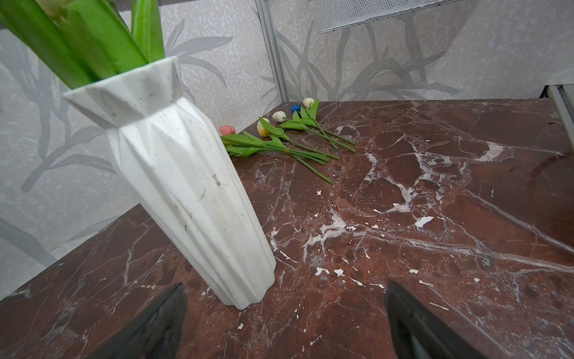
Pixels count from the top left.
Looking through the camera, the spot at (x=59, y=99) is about 0.395 m away.
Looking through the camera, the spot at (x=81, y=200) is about 0.444 m away.
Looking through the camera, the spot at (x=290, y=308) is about 0.230 m away.
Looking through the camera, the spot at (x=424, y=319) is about 0.069 m away.
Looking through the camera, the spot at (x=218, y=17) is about 0.608 m away.
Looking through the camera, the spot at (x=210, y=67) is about 0.619 m away.
